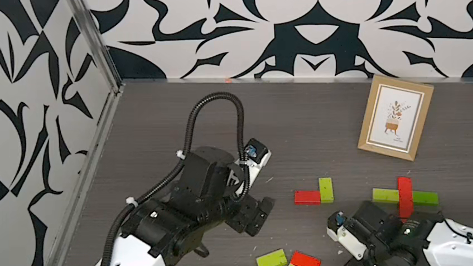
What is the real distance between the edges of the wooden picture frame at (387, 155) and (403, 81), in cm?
18.8
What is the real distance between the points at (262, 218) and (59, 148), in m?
0.601
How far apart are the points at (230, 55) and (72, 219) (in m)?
0.583
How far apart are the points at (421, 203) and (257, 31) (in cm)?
60.9
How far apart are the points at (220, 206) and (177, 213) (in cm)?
8.8
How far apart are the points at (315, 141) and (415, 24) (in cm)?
41.3
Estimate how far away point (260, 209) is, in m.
0.698
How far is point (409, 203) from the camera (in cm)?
97.1
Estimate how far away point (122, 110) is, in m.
1.196
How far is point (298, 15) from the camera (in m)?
1.106
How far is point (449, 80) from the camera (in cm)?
128.3
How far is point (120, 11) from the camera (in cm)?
108.5
